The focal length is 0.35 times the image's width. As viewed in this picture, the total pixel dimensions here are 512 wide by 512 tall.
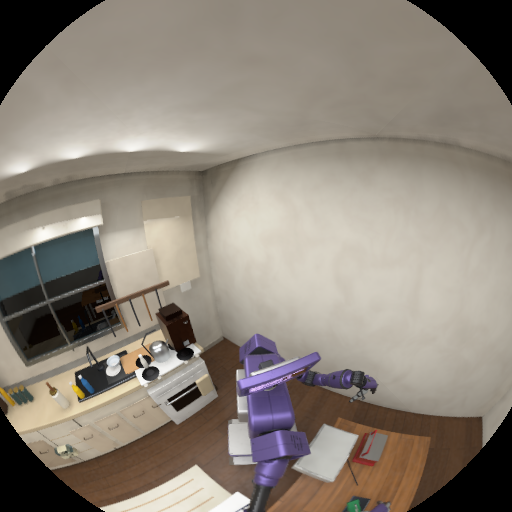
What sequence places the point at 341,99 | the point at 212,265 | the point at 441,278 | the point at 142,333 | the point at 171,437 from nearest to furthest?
the point at 341,99
the point at 441,278
the point at 171,437
the point at 142,333
the point at 212,265

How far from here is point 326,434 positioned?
678mm

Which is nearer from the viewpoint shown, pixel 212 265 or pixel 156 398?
pixel 156 398

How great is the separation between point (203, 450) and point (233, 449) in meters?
0.462

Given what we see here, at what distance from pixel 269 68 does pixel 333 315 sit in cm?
181.1

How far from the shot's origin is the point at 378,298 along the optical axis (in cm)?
120.8

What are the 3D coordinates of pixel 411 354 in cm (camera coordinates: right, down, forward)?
(143.9, 91.1, 102.8)

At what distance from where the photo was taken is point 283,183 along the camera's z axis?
1.520 metres

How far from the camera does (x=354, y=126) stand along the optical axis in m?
0.812

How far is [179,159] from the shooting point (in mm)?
1484

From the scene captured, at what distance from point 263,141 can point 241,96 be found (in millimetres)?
710

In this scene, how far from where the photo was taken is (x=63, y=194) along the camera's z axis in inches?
36.91

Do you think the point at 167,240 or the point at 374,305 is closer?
the point at 374,305

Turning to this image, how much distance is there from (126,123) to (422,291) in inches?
86.95

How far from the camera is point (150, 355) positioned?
136.0cm

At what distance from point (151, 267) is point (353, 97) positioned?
7.421ft

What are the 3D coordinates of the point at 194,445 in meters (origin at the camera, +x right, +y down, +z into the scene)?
(-0.663, 2.043, 1.060)

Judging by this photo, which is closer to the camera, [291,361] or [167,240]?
[291,361]

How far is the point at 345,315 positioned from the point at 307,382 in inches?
27.33

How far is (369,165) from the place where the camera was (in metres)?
1.011

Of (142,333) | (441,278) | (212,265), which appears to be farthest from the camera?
(212,265)

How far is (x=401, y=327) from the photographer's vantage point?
3.580 feet

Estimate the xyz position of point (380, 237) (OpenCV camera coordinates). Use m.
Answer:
(0.928, -0.138, 1.108)
